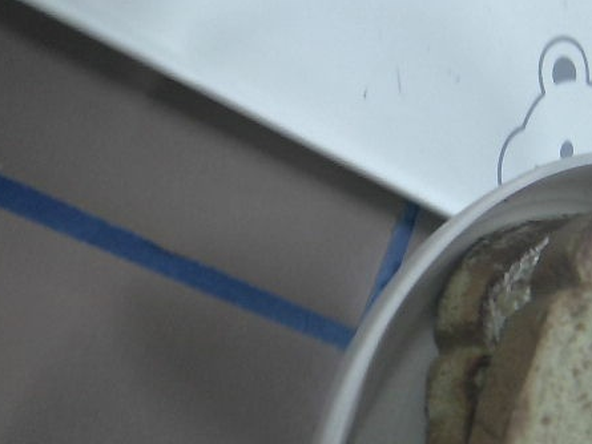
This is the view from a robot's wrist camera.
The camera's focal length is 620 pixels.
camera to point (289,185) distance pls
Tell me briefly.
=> 235 mm or so.
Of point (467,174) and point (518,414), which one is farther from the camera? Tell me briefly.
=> Point (467,174) is the farther one.
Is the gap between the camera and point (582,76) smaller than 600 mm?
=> Yep.
